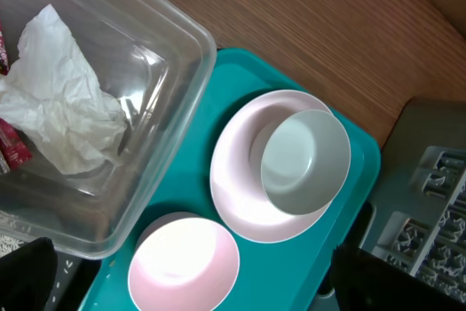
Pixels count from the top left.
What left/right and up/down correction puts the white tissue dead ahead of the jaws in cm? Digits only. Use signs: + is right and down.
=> (-12.4, -0.7)
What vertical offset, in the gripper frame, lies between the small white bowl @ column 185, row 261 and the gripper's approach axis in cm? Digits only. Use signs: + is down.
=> 19.3
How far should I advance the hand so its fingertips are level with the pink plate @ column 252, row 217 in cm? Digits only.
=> 21.7
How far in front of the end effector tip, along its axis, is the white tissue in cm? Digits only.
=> 16.4
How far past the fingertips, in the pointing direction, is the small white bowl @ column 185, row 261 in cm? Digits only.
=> 17.7
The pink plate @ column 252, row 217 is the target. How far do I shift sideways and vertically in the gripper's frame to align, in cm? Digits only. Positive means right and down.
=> (7.1, 15.9)
